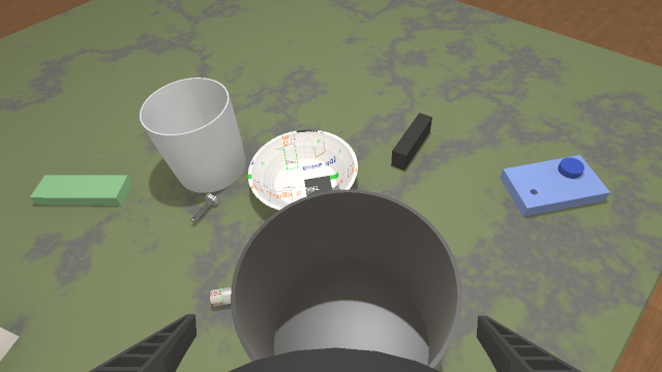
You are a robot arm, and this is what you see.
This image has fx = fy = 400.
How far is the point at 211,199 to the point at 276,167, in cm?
8 centimeters
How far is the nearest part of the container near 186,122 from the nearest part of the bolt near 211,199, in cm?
1 centimeter
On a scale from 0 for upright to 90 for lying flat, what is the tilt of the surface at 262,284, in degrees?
1°
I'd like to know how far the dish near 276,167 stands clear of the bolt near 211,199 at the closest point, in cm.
4 centimeters
